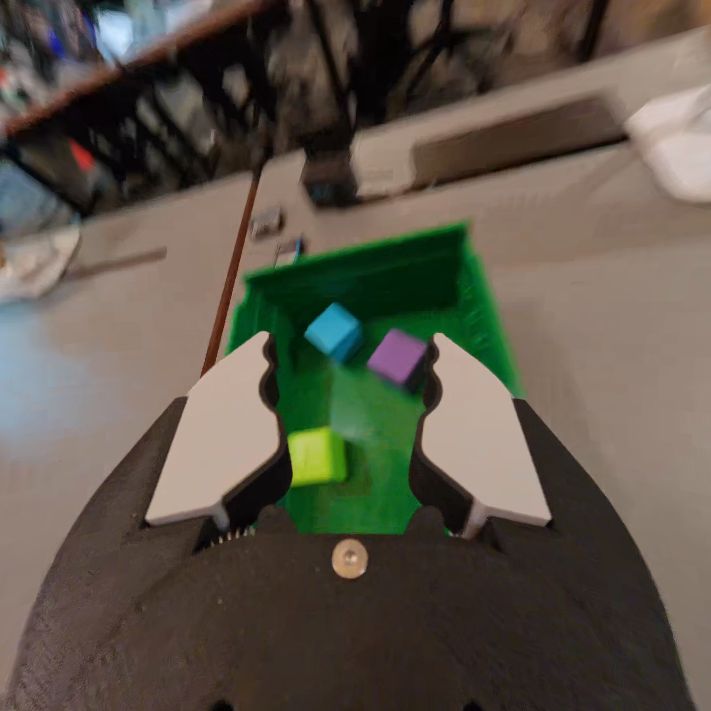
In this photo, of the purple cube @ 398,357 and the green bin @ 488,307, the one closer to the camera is the green bin.
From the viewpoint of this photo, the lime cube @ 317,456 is 0.250 m away.
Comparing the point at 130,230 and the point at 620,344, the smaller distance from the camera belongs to the point at 620,344.
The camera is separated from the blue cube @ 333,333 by 0.299 m.
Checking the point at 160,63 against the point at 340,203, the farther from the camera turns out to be the point at 160,63.
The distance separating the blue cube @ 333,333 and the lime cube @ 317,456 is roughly 0.118 m.
